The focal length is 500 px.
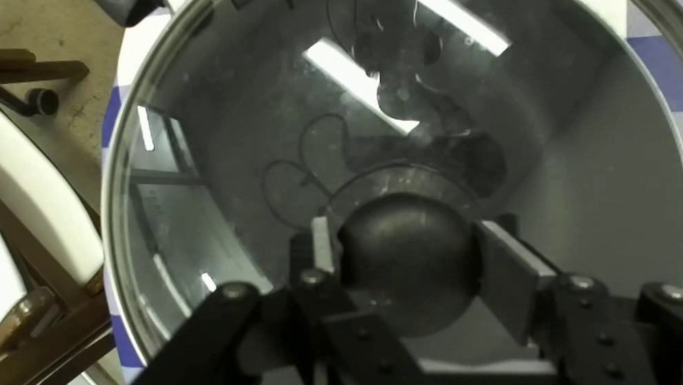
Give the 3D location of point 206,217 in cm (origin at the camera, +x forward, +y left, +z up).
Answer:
(22.0, 6.0, -1.1)

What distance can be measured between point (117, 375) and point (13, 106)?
0.689m

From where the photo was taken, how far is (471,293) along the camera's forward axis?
0.160 metres

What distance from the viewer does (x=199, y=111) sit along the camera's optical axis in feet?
0.689

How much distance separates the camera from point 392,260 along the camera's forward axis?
0.514ft

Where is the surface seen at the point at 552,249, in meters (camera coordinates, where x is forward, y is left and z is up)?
(0.203, -0.082, -0.022)

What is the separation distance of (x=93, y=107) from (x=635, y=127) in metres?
1.141

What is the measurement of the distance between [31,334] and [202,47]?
553 mm

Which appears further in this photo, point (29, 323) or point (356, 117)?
point (29, 323)

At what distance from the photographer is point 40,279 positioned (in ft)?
2.187

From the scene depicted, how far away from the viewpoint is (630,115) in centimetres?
18.8

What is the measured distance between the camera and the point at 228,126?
0.210 meters

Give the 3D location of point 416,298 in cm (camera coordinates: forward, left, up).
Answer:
(15.8, -2.3, -3.3)

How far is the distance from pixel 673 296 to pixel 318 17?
144mm

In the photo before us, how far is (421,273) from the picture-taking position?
15.7cm

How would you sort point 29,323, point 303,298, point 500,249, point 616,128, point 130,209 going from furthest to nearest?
point 29,323
point 130,209
point 616,128
point 500,249
point 303,298

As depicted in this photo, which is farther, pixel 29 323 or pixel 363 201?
pixel 29 323

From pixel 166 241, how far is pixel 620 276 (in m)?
0.187

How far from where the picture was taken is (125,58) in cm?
32.4

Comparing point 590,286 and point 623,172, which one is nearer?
point 590,286

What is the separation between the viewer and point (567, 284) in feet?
0.415

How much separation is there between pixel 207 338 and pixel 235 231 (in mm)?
122

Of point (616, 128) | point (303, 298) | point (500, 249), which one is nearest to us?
point (303, 298)
